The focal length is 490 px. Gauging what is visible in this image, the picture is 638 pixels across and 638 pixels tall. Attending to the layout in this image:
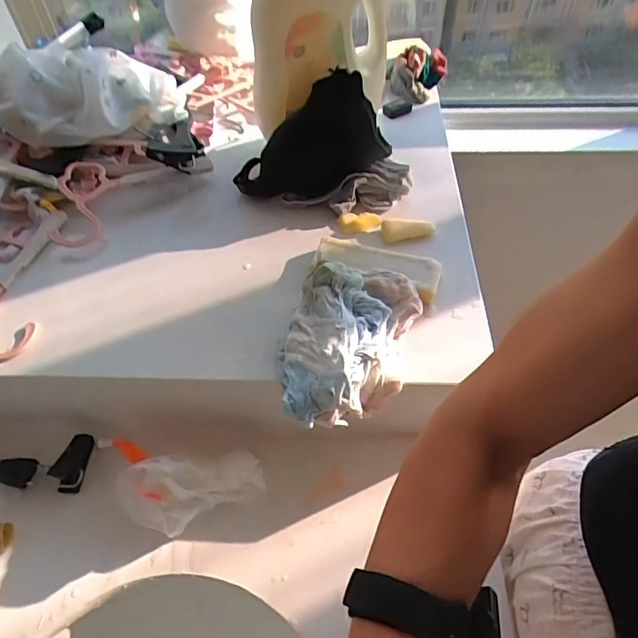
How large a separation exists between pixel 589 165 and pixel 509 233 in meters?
0.203

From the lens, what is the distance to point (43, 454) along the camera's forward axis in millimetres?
530

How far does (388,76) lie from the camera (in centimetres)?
74.8

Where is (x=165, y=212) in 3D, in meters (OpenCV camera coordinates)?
(-0.192, -0.134, 0.616)

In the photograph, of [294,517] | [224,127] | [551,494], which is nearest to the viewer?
[551,494]

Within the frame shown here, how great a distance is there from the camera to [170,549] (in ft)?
1.464

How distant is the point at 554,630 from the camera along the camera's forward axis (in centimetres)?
34.6

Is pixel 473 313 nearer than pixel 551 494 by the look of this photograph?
No

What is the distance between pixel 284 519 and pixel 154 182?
0.441 m

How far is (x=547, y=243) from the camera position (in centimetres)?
112.1

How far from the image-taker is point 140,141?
0.630 meters

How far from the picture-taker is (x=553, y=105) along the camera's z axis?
1.031 metres

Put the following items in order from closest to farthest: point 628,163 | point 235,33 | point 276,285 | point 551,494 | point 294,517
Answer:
point 551,494
point 294,517
point 276,285
point 235,33
point 628,163

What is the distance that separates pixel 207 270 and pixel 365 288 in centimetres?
17.3

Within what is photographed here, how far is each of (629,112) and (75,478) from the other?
1.190 meters

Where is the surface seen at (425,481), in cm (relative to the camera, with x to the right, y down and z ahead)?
(6.3, 9.6, 29.2)

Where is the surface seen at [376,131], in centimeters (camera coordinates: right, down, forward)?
(6.9, -22.4, 58.9)

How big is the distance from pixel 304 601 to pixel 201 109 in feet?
2.076

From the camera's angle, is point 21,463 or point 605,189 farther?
point 605,189

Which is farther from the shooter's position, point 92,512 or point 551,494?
point 92,512

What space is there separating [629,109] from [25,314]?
116.4cm

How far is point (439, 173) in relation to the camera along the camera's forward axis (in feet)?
2.168

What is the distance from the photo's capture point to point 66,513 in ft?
1.537
